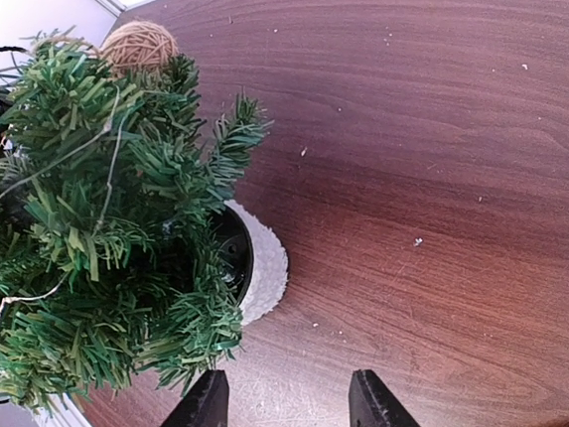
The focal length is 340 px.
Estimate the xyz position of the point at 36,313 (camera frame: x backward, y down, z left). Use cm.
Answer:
(-9.7, 3.7, 9.1)

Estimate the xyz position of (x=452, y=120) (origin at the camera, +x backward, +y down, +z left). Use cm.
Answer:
(-25.0, -7.7, -14.0)

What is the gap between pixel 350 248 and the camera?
0.26 meters

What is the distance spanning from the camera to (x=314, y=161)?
299mm

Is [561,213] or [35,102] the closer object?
[35,102]

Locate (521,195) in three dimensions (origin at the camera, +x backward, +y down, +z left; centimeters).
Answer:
(-21.2, -1.3, -18.0)

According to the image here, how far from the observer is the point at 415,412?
0.678ft

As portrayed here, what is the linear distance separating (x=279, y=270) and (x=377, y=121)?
6.01 inches

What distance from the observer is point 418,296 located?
0.757ft

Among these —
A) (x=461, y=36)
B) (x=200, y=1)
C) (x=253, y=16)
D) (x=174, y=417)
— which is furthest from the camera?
(x=200, y=1)

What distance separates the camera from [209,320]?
0.402ft

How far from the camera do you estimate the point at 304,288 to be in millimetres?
272

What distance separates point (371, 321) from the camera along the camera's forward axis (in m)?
0.24

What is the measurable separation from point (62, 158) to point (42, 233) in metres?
0.03

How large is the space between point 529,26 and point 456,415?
34.9 cm

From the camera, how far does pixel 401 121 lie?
27.0 centimetres

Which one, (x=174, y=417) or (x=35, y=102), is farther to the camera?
(x=35, y=102)

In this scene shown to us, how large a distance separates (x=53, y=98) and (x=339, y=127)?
0.24 m

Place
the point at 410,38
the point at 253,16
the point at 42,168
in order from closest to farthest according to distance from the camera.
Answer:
the point at 42,168 → the point at 410,38 → the point at 253,16

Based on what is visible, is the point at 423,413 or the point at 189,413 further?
the point at 423,413

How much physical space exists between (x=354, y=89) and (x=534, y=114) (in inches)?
6.59

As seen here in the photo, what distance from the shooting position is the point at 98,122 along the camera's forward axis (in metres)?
0.10

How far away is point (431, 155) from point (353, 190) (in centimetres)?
7.2
